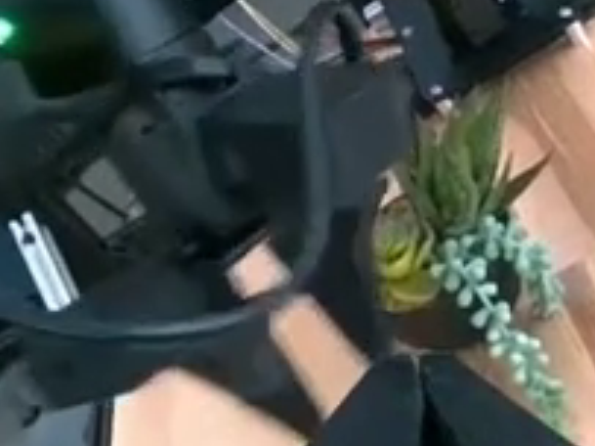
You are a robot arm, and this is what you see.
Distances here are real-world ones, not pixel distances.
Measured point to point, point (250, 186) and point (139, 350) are 5.9 centimeters apart.
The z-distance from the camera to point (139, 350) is 28.6 centimeters.
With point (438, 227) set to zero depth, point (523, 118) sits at 15.7 centimeters.
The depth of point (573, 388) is 47.6 centimeters.
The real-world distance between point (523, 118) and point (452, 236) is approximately 19.5 centimeters.
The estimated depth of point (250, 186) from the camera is 28.6 centimeters.
